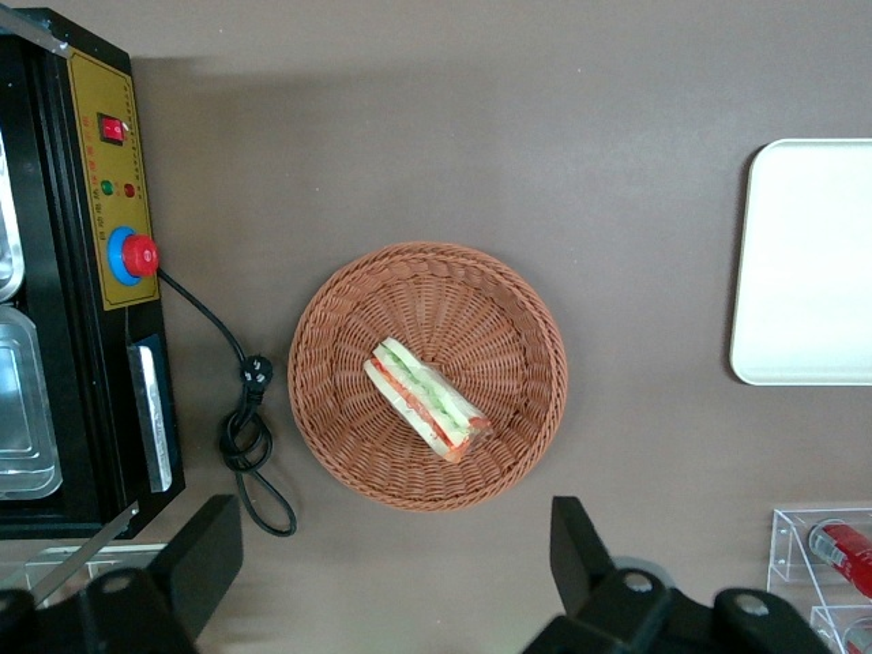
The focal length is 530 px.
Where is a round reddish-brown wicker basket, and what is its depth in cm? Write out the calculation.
Position in the image: (504, 312)
Edges: (288, 377), (567, 377)
Span in pixels = 567 − 288 = 279 px
Real span ≈ 29.1 cm
Distance = focal length × real span ÷ span in pixels = 530 × 29.1 ÷ 279 = 55.3 cm
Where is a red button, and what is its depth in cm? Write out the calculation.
Position in the image: (132, 255)
Edges: (140, 235), (140, 277)
Span in pixels = 277 − 235 = 42 px
Real span ≈ 4.2 cm
Distance = focal length × real span ÷ span in pixels = 530 × 4.2 ÷ 42 = 53.0 cm
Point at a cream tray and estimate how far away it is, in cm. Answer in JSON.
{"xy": [810, 258], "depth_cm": 57.2}
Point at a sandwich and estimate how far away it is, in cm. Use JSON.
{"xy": [424, 398], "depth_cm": 51.7}
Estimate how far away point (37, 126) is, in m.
0.436
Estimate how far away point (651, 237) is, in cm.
57.5
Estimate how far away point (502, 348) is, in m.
0.584
